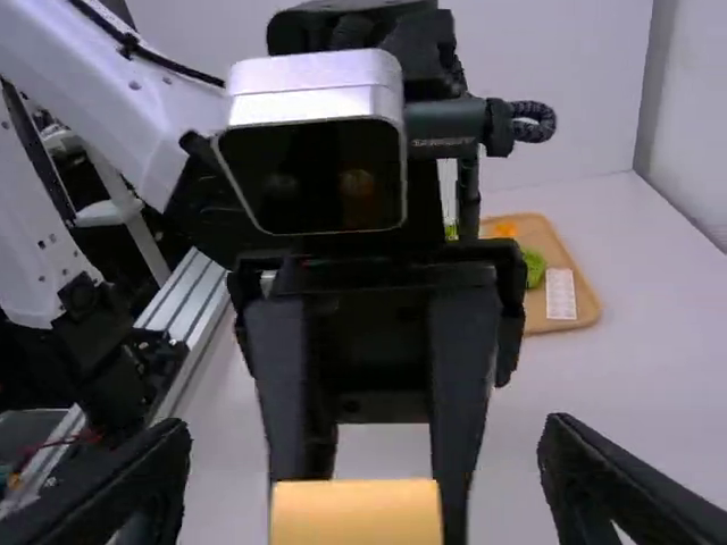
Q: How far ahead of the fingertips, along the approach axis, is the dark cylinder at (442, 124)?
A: 4.7 centimeters
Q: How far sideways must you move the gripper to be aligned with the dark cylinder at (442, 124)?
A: 1.9 centimeters right
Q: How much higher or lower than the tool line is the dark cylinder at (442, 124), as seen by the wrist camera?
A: 5.9 centimeters up
